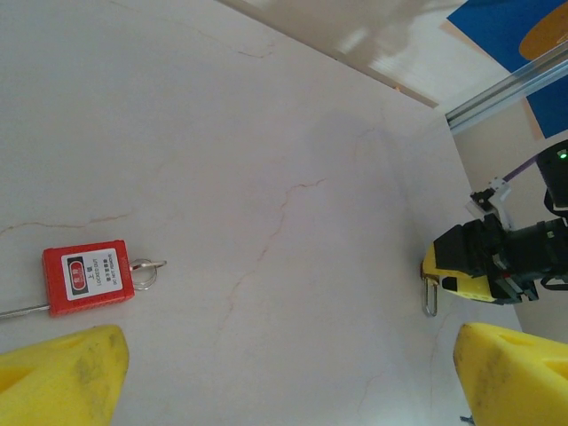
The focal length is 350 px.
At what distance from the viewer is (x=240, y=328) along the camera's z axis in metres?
0.279

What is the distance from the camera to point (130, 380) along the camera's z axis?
22.0 centimetres

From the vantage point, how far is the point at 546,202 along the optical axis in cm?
38.0

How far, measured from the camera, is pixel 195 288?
0.882 ft

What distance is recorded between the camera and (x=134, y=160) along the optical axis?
276mm

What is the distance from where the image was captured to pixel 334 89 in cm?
49.7

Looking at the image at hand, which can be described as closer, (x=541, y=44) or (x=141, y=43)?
(x=141, y=43)

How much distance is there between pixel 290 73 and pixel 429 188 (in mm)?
293

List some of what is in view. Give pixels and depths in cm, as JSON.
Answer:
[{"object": "red padlock", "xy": [87, 278], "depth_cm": 20.9}]

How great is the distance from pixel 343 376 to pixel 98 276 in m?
0.232

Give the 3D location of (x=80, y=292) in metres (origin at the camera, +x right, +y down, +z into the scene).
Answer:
(-0.120, 0.047, 0.204)

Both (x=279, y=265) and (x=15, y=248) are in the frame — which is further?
(x=279, y=265)

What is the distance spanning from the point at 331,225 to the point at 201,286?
171 millimetres

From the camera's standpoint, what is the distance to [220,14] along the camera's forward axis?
40.5 cm

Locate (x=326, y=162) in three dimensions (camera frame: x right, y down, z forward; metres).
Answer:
(0.051, -0.060, 0.425)

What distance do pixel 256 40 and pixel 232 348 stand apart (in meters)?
0.355

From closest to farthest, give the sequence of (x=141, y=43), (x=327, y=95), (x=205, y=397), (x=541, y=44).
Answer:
(x=205, y=397)
(x=141, y=43)
(x=327, y=95)
(x=541, y=44)

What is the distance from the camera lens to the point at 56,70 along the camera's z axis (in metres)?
0.264
